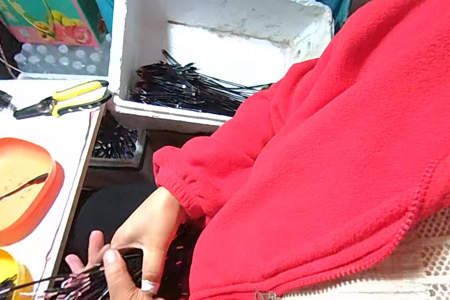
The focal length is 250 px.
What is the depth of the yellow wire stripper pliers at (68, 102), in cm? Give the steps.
Edge pixels: (13, 115), (108, 89)
Real span parallel to the image plane: about 18.2 cm
Apparent span = sqrt((108 - 13)^2 + (115 - 89)^2) = 98 px
Depth = focal length * real span / apparent span = 250 * 18.2 / 98 = 46.4 cm
